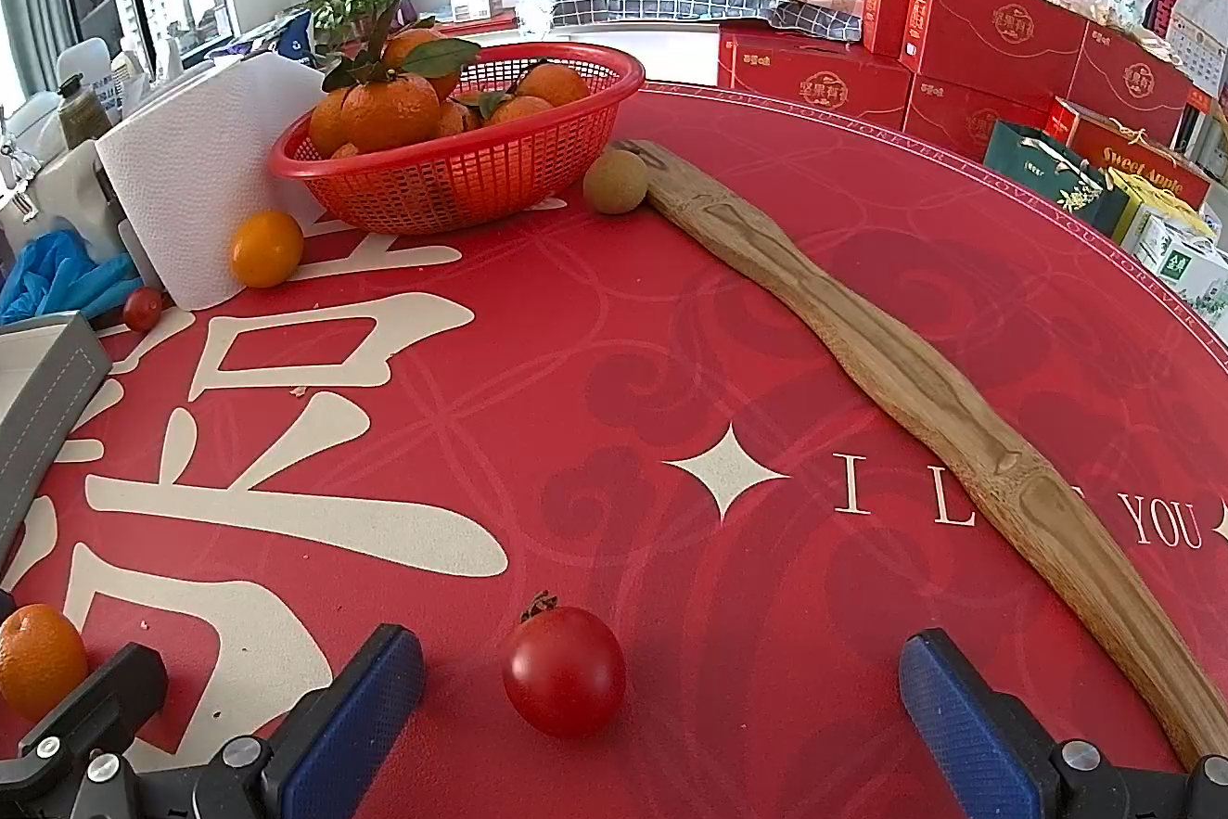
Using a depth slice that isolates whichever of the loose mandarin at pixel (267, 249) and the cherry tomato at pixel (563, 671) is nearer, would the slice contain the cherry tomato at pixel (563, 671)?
Yes.
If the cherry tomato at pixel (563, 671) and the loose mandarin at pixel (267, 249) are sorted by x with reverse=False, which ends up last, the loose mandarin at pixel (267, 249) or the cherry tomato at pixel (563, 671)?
The cherry tomato.
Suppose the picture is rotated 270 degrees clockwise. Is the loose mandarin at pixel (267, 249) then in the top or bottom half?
Bottom.
